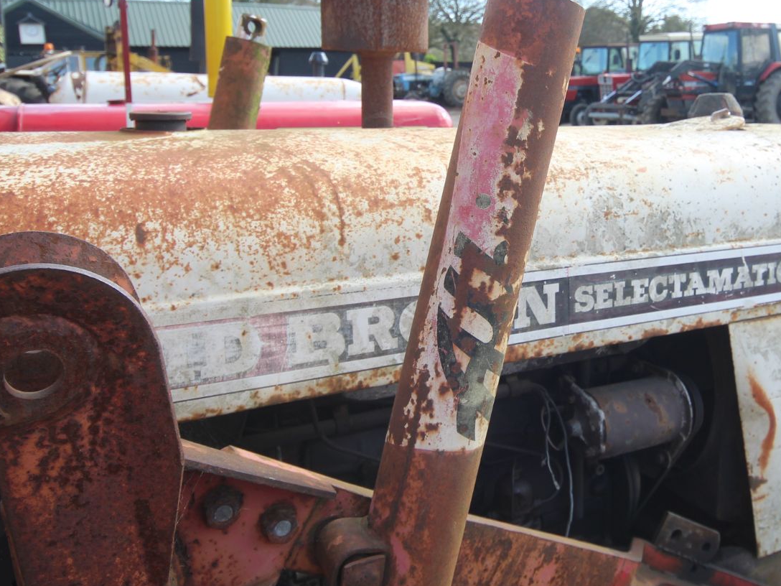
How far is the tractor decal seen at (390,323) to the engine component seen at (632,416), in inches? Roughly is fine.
15
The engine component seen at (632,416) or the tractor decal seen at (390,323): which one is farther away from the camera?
engine component
